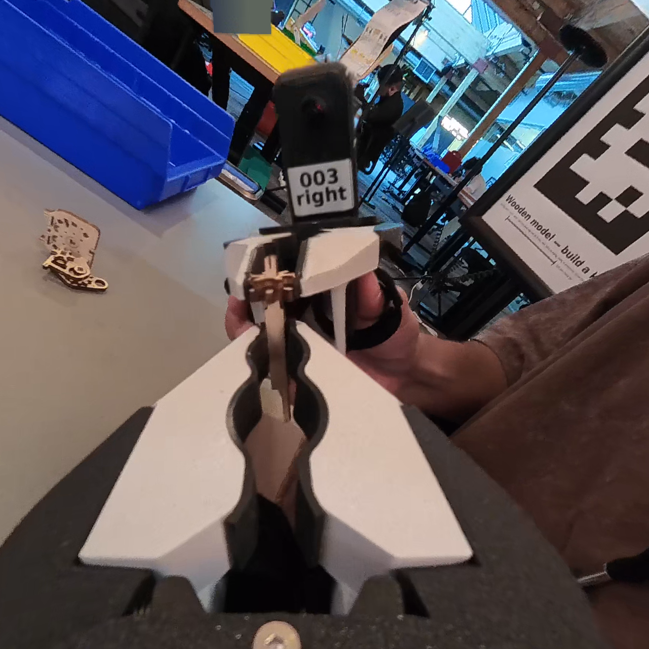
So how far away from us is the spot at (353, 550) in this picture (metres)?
Around 0.065 metres
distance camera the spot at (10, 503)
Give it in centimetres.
Around 16.7 centimetres
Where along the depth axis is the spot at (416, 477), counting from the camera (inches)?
Around 3.0 inches
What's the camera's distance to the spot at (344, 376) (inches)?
Around 4.2 inches
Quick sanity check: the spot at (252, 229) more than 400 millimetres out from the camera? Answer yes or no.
Yes
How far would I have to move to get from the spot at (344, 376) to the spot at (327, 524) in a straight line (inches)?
Around 1.8 inches
